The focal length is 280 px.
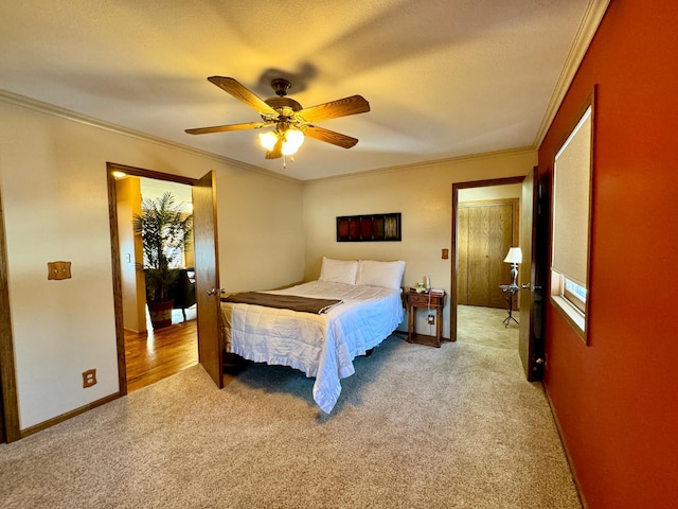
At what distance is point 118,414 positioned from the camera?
2.26 metres

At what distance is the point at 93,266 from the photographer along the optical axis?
2377 mm

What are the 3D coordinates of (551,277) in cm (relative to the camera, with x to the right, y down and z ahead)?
(178, 19, 238)

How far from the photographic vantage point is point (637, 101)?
0.99 metres

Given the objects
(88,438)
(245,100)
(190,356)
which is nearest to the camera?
(245,100)

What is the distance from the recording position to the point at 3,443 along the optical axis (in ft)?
6.36

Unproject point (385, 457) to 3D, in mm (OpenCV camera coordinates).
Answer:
(286, 1257, 1755)

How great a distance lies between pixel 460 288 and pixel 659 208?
17.2 feet

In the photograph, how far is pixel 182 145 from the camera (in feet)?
9.84

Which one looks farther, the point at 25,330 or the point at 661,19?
the point at 25,330

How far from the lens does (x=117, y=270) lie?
2514 mm

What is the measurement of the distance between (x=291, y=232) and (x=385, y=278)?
5.76 feet

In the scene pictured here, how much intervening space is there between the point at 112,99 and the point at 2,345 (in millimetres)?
1871

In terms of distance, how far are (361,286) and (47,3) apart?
3419 mm

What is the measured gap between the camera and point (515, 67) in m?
1.73

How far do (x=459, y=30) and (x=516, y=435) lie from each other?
249 centimetres

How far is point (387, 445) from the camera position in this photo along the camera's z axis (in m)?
1.85

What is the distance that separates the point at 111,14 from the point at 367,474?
2.67 m

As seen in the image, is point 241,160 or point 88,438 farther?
point 241,160

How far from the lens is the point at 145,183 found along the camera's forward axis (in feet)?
16.2

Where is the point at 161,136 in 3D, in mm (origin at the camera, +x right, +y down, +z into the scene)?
(-1732, -1153, 2764)

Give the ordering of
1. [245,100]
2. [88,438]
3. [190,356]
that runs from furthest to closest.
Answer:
[190,356], [88,438], [245,100]

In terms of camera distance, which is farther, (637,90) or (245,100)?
(245,100)
